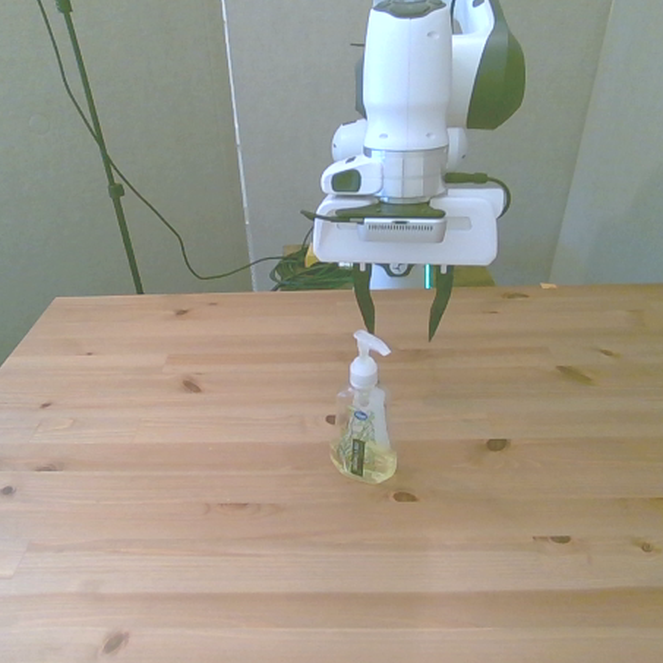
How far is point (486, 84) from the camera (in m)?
0.591
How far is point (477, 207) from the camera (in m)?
0.588
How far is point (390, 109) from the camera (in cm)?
54.2
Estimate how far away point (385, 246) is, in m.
0.626
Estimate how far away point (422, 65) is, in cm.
52.0
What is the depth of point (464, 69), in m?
0.591
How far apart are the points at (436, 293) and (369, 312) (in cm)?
8.0
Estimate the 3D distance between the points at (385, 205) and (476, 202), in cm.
9.2
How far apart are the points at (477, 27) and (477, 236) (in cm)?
24.3
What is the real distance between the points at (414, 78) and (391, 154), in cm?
7.0
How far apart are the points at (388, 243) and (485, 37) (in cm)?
23.5
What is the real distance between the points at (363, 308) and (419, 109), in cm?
22.9
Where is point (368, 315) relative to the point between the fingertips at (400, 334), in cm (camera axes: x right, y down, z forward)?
-4.0, -2.2, -1.5
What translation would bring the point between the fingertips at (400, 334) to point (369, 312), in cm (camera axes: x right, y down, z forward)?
-3.9, -2.6, -1.7
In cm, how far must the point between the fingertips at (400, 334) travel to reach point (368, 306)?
5.6
